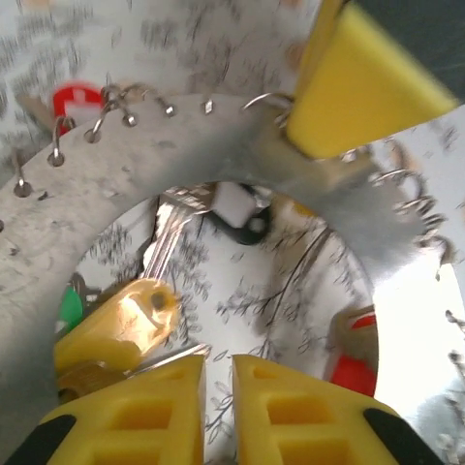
Q: The red tag at (77, 101): nearer than 0.2 metres to the end effector's fingertips? Reply YES or NO.
A: YES.
Q: how much further forward from the fingertips to the small key at (184, 202)
Round it.
A: About 0.07 metres.
Q: Is the small key at (184, 202) positioned to the left or right of the gripper in this frame?
A: That's left.
Q: The small key at (184, 202) relative to the end effector axis, up/down, as seen from the wrist camera? Round it.
A: The small key at (184, 202) is 0.02 metres up.
